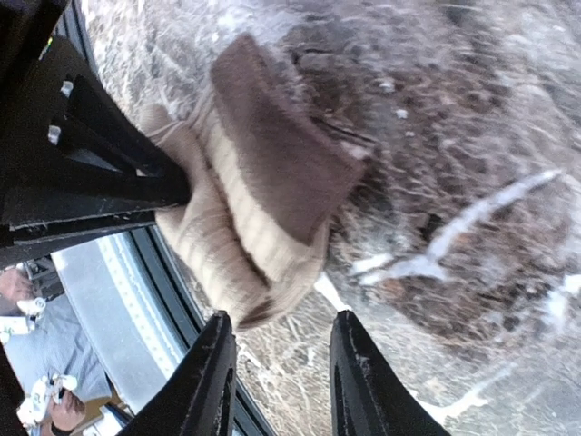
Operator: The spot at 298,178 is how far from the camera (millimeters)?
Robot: around 91 millimeters
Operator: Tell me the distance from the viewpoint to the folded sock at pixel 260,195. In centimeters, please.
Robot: around 9.7 centimeters
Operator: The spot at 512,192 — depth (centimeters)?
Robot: around 6.5 centimeters
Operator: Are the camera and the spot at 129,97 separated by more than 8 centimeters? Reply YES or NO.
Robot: YES
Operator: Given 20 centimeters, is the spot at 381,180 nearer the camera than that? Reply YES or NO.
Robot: YES
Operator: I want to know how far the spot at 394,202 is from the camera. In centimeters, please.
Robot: around 8.7 centimeters
